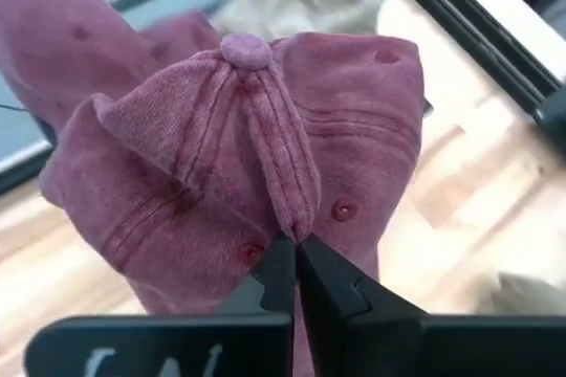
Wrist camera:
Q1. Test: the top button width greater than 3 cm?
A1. Nope.

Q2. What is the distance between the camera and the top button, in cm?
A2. 10.5

